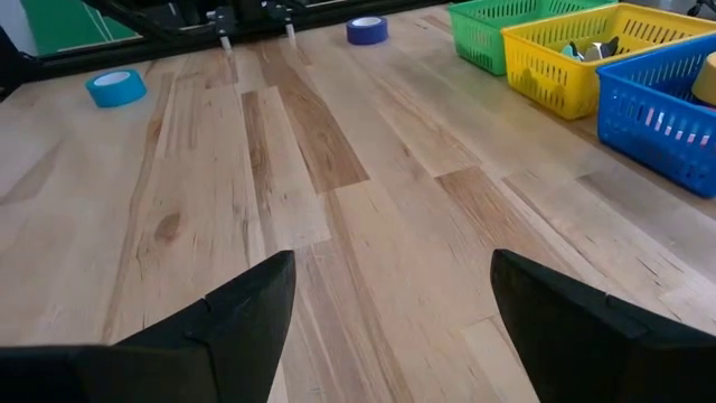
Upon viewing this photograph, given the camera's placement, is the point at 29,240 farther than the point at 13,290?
Yes

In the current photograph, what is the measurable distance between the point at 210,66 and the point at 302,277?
0.436 metres

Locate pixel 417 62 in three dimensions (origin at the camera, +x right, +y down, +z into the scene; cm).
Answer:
(6.8, -17.9, 46.2)

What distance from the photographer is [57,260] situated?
0.246 metres

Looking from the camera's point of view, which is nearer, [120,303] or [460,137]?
[120,303]

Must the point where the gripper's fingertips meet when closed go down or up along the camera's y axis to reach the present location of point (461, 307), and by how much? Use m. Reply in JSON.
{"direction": "down", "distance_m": 0.037}

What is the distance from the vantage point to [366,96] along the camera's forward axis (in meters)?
0.398

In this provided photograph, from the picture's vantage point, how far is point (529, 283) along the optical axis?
0.279ft

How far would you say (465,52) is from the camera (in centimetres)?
44.3

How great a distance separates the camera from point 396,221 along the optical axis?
245 millimetres

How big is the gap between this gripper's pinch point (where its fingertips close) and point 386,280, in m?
0.102

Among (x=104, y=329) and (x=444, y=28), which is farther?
(x=444, y=28)

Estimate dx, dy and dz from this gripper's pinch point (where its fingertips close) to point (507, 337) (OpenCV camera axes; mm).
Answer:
(59, 48, 66)

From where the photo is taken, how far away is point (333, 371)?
17.1cm

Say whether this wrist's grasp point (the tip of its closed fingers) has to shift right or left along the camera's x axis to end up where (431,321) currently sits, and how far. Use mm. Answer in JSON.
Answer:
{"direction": "right", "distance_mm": 24}

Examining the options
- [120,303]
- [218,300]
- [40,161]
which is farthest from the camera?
[40,161]

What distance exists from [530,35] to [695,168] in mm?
204

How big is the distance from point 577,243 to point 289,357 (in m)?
0.177

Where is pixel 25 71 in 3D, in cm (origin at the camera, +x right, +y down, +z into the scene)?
(-51.2, -19.6, 53.8)

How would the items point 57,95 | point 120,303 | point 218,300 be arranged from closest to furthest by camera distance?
point 218,300, point 120,303, point 57,95

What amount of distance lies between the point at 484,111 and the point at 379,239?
7.58 inches

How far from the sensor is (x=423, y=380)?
0.537 ft

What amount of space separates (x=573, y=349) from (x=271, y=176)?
0.860 feet

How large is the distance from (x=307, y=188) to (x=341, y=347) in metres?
0.136

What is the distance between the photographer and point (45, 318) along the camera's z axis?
8.26 inches

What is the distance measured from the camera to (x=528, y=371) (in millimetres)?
87

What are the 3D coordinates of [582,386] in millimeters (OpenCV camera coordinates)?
(42, 36, 69)
